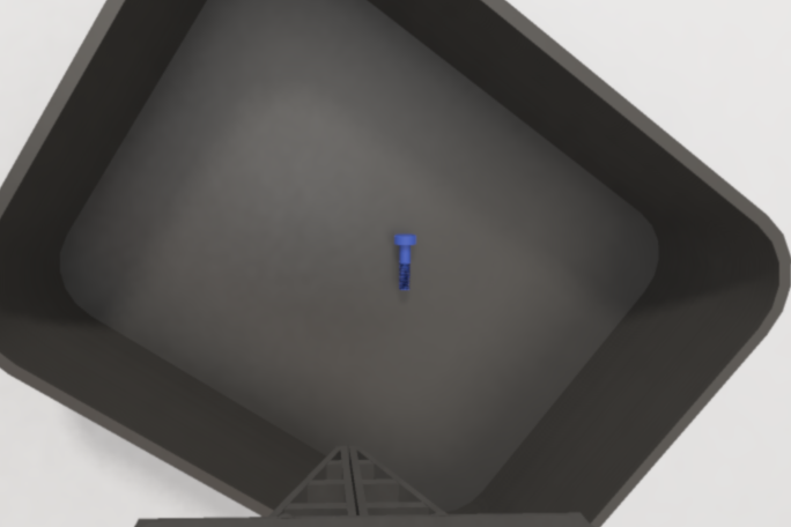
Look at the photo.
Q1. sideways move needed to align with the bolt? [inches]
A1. right: 1.4

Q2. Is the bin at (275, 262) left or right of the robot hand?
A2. left

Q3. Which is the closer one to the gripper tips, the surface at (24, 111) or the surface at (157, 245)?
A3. surface at (157, 245)

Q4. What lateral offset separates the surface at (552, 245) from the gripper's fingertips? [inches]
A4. right: 4.6

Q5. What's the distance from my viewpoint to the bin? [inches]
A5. 9.9

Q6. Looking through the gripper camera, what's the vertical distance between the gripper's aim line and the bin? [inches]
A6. up: 1.9

